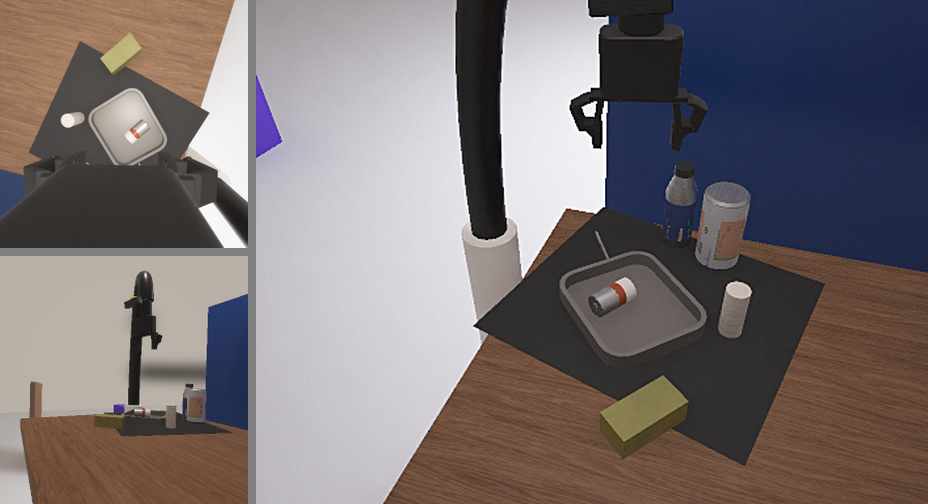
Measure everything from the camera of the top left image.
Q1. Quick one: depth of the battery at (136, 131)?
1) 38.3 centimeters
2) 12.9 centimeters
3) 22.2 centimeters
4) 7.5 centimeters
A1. 1

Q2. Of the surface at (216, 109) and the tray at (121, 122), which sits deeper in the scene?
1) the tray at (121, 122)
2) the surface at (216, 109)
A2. 2

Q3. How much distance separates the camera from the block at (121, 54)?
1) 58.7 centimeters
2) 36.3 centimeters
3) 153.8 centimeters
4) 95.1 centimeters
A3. 2

